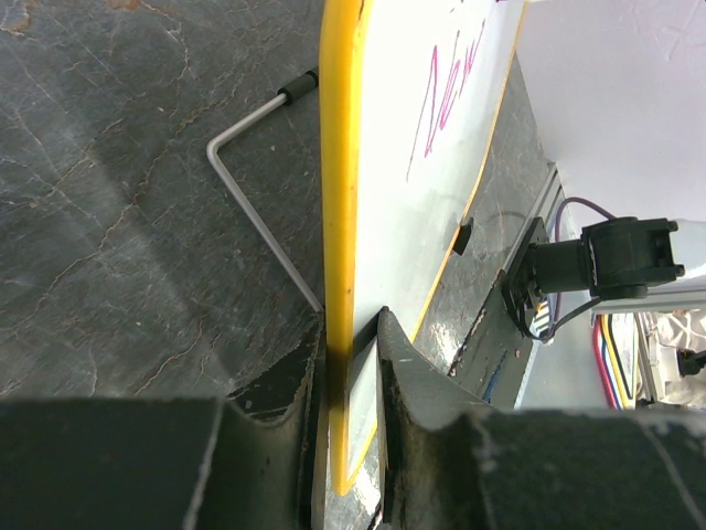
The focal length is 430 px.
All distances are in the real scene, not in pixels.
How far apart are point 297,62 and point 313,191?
3.14 inches

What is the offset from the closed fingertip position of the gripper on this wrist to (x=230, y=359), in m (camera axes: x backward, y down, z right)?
(-0.048, 0.023, -0.057)

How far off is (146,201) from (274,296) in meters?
0.08

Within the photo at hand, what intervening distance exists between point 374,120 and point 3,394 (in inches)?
5.56

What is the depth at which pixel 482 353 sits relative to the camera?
1.362 feet

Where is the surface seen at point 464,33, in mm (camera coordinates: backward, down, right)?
(-134, -73, 33)

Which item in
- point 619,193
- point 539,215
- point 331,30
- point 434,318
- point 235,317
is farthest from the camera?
point 619,193

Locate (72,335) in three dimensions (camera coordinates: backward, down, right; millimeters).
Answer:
(-150, 24, -101)

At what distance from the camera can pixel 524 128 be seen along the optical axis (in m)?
0.64

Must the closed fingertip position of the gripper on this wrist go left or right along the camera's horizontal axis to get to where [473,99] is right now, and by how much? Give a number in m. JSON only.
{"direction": "right", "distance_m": 0.053}

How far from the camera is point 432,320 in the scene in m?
0.35

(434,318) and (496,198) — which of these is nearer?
(434,318)

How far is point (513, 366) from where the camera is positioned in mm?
469

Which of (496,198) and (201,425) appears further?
(496,198)

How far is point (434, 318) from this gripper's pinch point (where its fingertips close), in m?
0.21

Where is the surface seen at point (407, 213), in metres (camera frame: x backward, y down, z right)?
(-0.134, -0.016, 0.015)

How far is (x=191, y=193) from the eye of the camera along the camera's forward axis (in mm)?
193

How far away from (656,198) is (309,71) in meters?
0.69

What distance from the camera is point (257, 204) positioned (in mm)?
223

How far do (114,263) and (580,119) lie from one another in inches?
28.95

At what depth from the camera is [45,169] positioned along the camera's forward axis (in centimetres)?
15.0

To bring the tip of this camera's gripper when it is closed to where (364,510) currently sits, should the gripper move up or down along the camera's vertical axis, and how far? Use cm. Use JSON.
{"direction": "down", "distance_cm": 12.6}

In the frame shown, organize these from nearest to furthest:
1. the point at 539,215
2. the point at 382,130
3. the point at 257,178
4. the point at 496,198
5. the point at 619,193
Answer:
the point at 382,130 < the point at 257,178 < the point at 496,198 < the point at 539,215 < the point at 619,193

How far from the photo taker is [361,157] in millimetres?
80

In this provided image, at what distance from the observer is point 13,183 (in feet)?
0.47

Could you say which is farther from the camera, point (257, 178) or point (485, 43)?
point (257, 178)

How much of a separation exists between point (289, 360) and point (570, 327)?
27.45 inches
